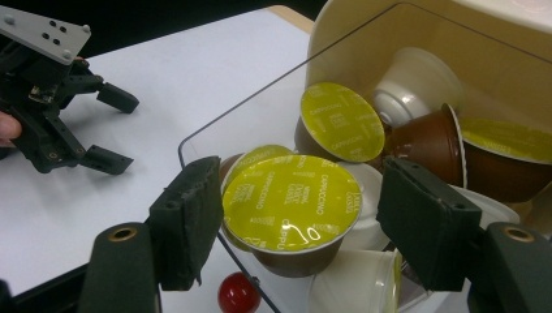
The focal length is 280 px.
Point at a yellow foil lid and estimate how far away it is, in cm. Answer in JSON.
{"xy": [292, 198], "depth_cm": 10.5}
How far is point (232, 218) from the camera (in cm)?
8.6
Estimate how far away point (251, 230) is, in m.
0.091
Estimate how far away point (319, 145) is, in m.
0.138
